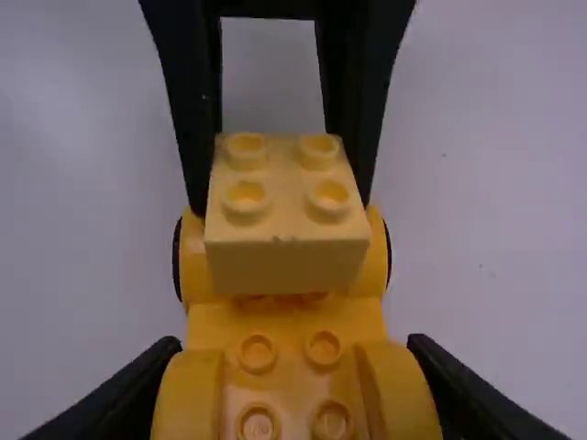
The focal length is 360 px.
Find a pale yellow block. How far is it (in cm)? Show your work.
Location: (286, 261)
Endpoints: (206, 213), (365, 213)
Apparent size = 365 - 206 = 159 px
Physical size ≈ 3.2 cm
Distance = focal length · physical size / apparent size = 360 · 3.2 / 159 = 7.2 cm
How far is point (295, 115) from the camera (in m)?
0.184
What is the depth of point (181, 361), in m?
0.071
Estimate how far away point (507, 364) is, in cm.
11.1
